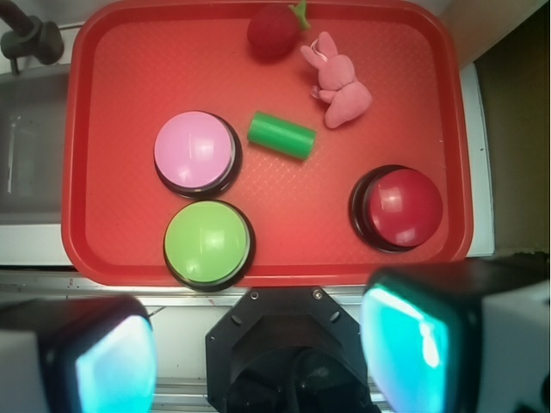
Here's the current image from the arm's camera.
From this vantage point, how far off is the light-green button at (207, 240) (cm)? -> 24.4 centimetres.
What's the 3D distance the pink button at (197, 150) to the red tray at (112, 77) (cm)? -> 13.7 centimetres.
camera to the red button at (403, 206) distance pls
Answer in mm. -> 243 millimetres.
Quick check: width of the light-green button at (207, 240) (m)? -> 0.077 metres.
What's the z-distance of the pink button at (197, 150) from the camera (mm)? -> 252 millimetres.
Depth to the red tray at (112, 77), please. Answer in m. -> 0.288 metres.
